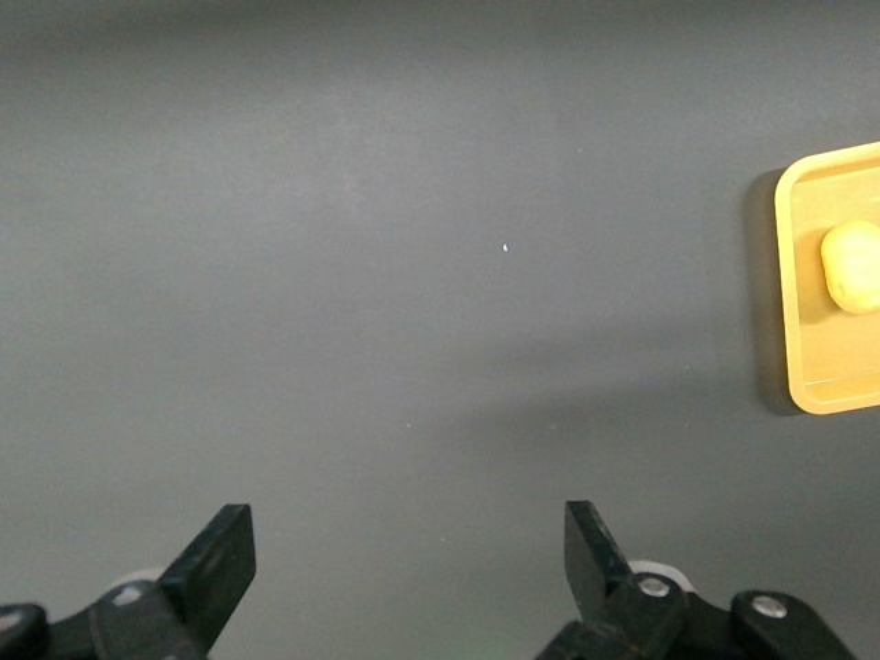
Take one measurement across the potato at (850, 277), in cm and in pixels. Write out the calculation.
True size ≈ 9.0 cm
Opposite edges: (850, 222), (850, 312)
Apparent size = 312 - 222 = 90 px
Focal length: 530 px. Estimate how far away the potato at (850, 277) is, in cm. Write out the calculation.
Depth = focal length × true size / apparent size = 530 × 9.0 / 90 = 53.0 cm
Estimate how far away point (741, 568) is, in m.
0.614
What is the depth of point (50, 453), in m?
0.610
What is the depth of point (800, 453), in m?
0.588
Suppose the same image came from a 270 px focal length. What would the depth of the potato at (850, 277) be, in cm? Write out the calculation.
Depth = focal length × true size / apparent size = 270 × 9.0 / 90 = 27.0 cm
